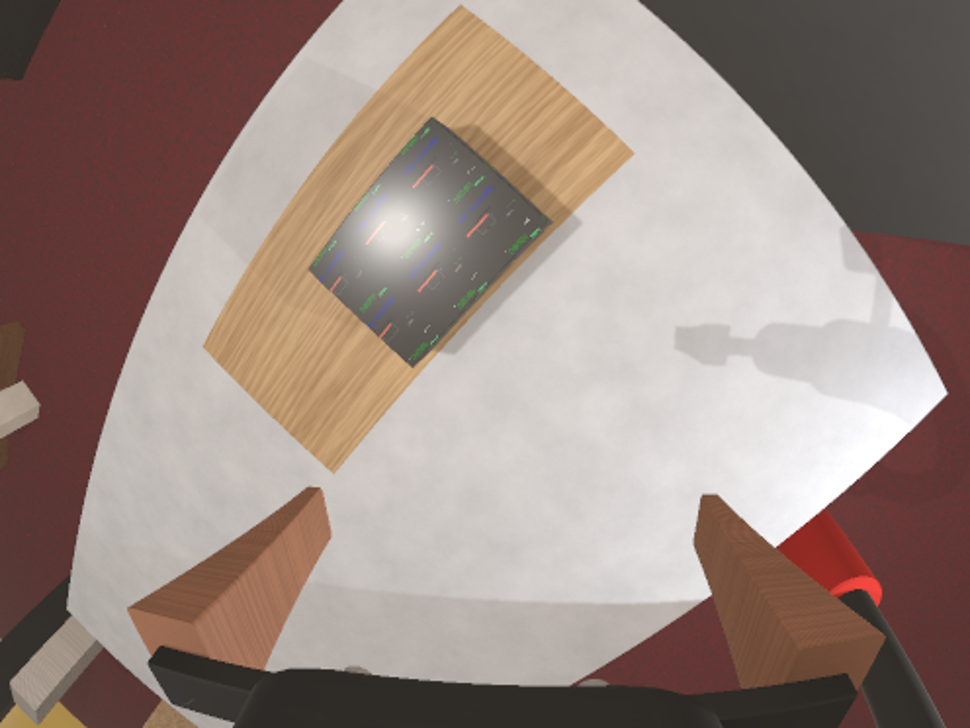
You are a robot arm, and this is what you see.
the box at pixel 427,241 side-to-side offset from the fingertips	8 centimetres to the left
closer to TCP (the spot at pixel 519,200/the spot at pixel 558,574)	the spot at pixel 519,200
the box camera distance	36 centimetres
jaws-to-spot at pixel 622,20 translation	7 centimetres to the right, then 26 centimetres up, then 31 centimetres forward
